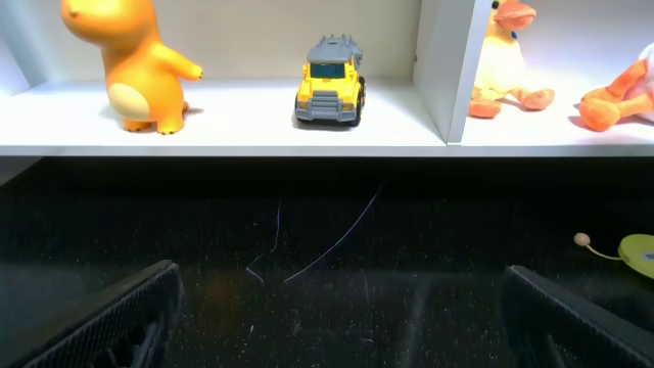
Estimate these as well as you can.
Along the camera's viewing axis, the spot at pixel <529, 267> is 0.297 m out.
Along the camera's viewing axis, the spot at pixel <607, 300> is 0.267 m out.
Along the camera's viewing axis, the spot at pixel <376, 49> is 0.428 m out.
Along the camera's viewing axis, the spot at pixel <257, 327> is 0.255 m out.
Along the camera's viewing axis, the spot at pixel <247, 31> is 0.423 m out.
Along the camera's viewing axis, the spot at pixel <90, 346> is 0.067 m out.
